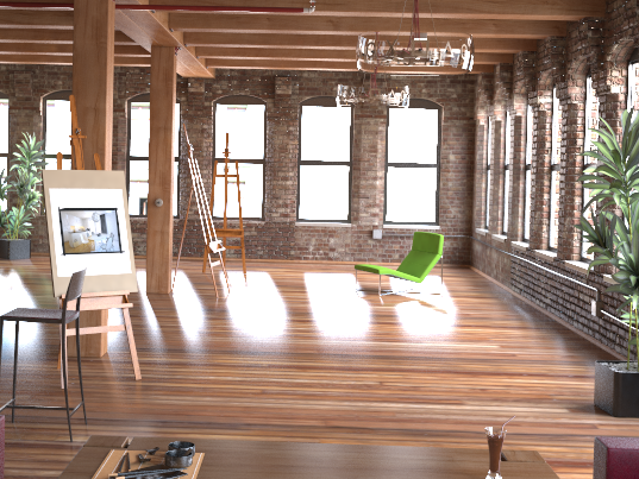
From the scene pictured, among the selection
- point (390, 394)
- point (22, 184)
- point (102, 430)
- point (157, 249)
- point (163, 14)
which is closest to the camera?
point (102, 430)

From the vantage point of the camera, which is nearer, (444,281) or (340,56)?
(340,56)

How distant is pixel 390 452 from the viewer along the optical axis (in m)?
4.08

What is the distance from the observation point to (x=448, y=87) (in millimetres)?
17765

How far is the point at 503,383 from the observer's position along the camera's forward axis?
8268 mm

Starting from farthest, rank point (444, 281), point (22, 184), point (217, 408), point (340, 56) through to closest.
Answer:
point (22, 184)
point (444, 281)
point (340, 56)
point (217, 408)

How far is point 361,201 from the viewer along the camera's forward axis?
58.8ft

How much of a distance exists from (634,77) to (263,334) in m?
4.24

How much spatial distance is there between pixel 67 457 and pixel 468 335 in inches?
219

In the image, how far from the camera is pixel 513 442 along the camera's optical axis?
6.48 meters

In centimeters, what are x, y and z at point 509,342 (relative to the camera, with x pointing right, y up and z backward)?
(181, -98, -1022)

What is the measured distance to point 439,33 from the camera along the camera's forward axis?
6.90 m

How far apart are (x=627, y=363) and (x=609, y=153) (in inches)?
59.8

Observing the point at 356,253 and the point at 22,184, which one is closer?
the point at 22,184

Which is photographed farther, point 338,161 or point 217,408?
point 338,161

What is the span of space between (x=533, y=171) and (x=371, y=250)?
17.0ft

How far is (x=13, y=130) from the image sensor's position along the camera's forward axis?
17.8 metres

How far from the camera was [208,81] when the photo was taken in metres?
17.7

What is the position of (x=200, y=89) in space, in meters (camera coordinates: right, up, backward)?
(-2.00, 2.52, -17.52)

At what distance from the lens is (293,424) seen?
6.71 m

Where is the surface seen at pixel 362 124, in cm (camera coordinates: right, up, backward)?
(72, 196, -1783)

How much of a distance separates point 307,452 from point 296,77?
14.1 metres

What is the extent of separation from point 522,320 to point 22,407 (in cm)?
682
